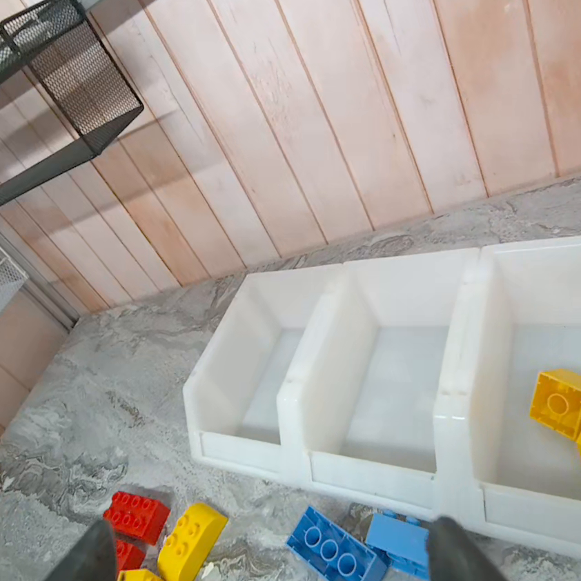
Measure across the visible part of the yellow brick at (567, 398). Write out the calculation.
Real span ≈ 3.8 cm
Endpoints: (554, 430), (578, 374)
Apparent span = sqrt((578 - 554)^2 + (430 - 374)^2) = 61 px
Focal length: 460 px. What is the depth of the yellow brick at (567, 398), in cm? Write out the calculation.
Distance = focal length * real span / apparent span = 460 * 3.8 / 61 = 28.7 cm
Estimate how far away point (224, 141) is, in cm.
60.5
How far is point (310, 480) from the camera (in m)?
0.344
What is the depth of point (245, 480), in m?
0.421
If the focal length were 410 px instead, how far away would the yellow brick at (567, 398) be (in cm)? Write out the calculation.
Distance = focal length * real span / apparent span = 410 * 3.8 / 61 = 25.5 cm
